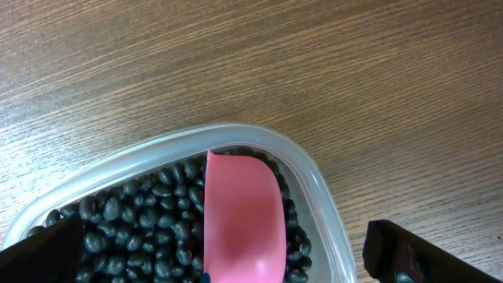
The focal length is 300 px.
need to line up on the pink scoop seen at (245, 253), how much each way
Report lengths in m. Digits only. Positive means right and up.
[0.01, -0.03]
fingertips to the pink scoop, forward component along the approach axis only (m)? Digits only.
0.02
